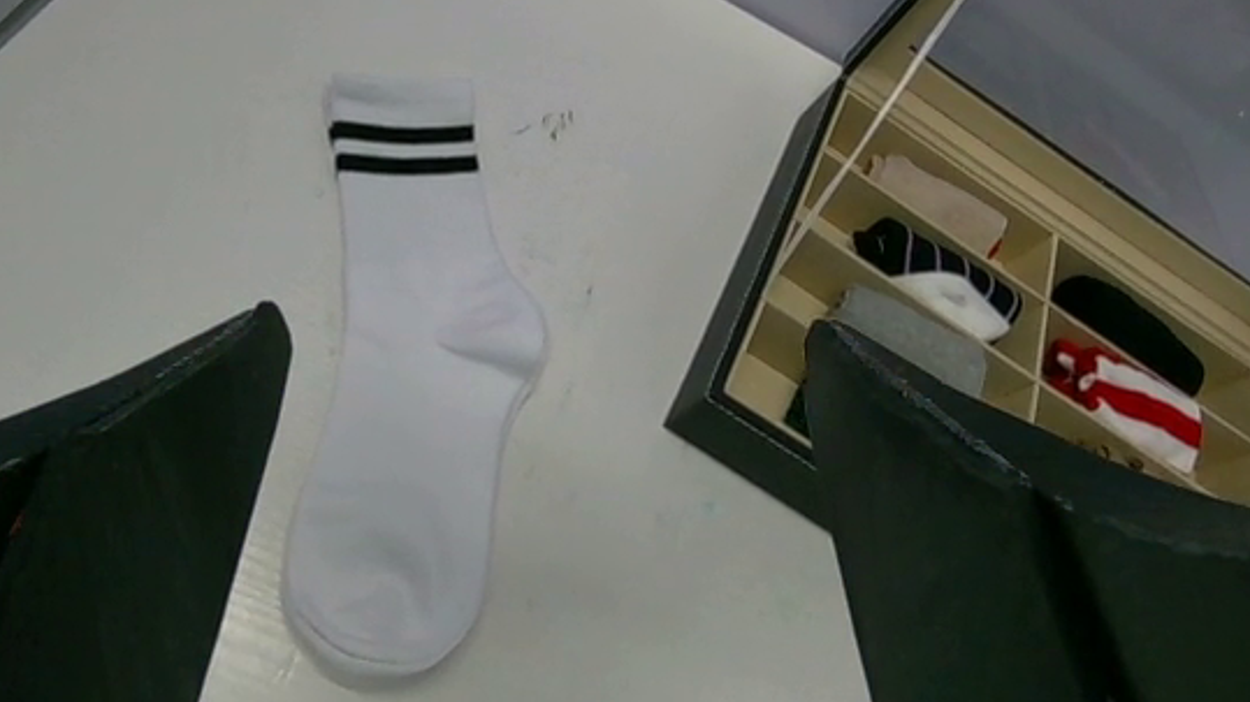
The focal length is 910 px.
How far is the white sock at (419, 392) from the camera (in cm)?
43.9
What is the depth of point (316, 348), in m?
0.40
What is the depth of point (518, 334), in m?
0.43
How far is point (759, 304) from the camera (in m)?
0.44
